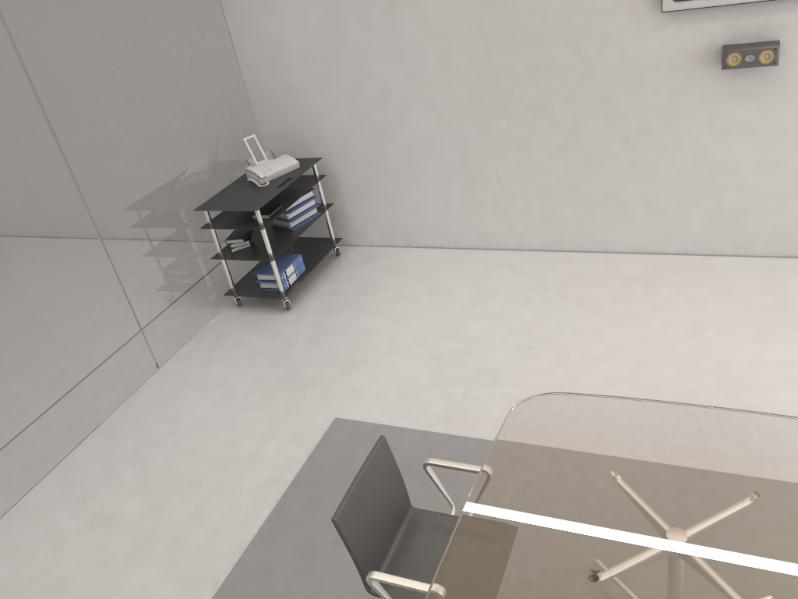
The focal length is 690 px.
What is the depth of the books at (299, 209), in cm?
549.8
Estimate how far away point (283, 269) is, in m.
5.312
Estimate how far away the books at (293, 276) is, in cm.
538.7
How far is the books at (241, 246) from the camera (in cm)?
531.0
